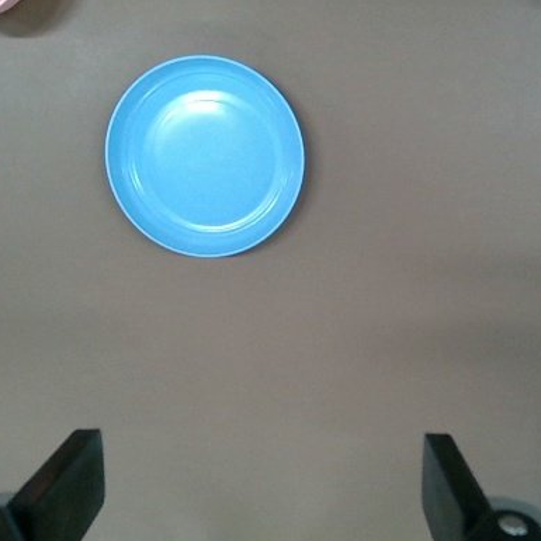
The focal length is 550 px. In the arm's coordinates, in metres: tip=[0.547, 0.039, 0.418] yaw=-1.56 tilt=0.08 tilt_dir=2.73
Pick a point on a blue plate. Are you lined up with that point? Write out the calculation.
Blue plate: at (204, 153)
Where the gripper would land: (302, 230)
Offset right in the picture ≈ -0.099 m
Offset up in the picture ≈ 0.081 m
Picture right, in the arm's axes = (cos(yaw), sin(yaw)) = (cos(-1.56), sin(-1.56)) = (0.011, -1.000)
Picture up, in the arm's axes = (-sin(yaw), cos(yaw)) = (1.000, 0.011)
Move = offset right * picture right + offset up * picture up = -0.099 * (0.011, -1.000) + 0.081 * (1.000, 0.011) = (0.080, 0.100) m
Target = tip + move = (0.547, 0.039) + (0.080, 0.100) = (0.627, 0.139) m
Distance to move = sqrt(0.080^2 + 0.100^2) = 0.128 m
Lined up (within 0.02 m)? 0.128 >= 0.02, so no
